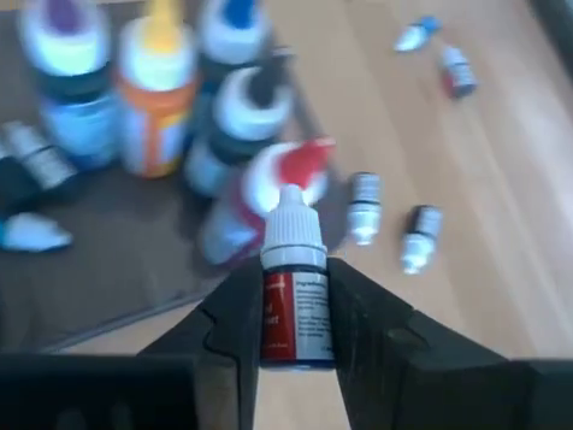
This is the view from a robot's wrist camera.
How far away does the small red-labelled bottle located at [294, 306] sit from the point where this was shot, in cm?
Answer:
8.9 centimetres
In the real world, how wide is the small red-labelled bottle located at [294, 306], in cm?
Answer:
1.5 centimetres
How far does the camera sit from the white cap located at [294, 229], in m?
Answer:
0.100 metres
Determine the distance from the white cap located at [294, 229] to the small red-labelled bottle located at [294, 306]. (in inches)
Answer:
0.8 inches
